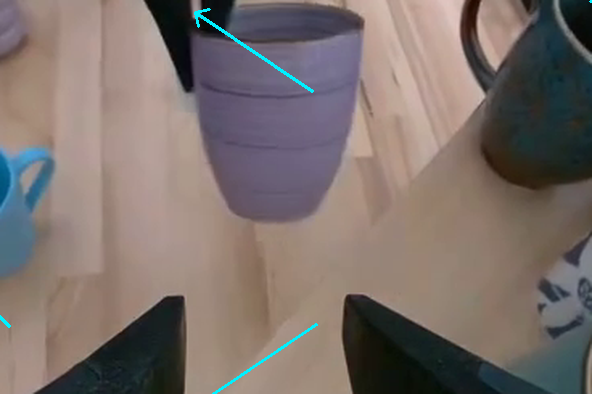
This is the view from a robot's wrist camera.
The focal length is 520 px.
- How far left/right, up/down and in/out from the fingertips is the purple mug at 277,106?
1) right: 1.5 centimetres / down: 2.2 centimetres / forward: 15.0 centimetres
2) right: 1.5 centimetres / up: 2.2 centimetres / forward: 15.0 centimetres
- 2
